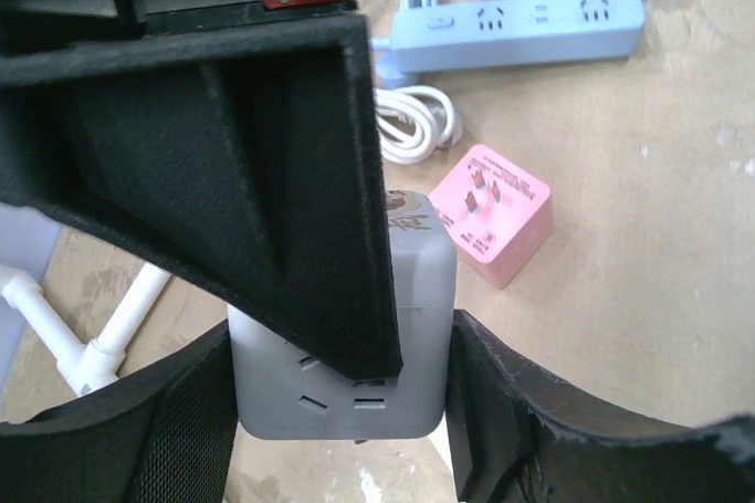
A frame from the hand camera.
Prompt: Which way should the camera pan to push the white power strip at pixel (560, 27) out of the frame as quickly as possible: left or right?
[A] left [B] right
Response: [A] left

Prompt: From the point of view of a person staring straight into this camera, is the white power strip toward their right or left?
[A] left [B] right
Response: [A] left

